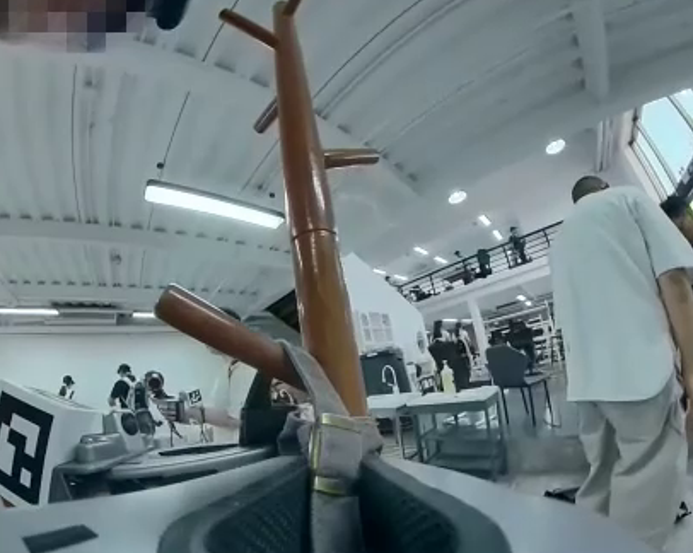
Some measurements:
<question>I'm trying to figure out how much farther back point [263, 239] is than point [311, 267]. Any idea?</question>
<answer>10.0 ft</answer>
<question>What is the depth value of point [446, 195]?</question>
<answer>8.0 ft</answer>
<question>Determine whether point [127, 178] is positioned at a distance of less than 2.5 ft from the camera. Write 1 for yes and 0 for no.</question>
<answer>0</answer>
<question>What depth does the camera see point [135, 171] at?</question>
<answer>5.7 ft</answer>
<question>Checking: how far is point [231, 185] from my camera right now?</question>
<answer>7.3 ft</answer>
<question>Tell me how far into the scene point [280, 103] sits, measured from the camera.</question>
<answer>0.8 ft</answer>
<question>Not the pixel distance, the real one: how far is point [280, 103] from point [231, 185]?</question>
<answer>7.6 ft</answer>
